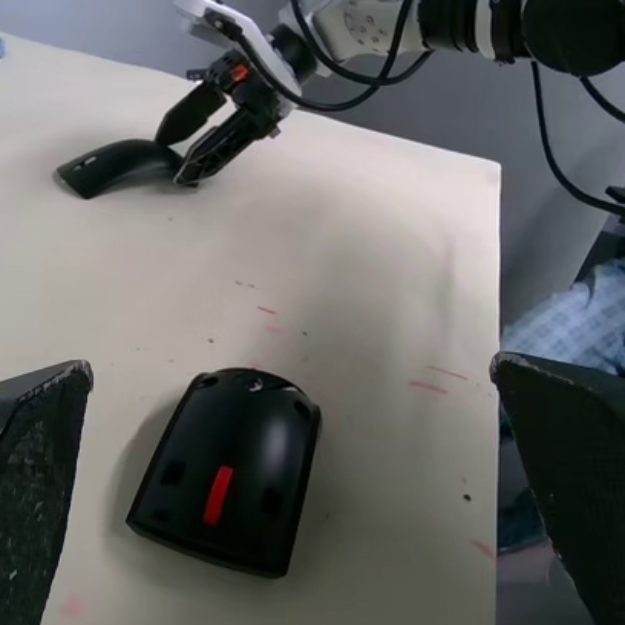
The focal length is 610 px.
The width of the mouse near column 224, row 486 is 57 millimetres.
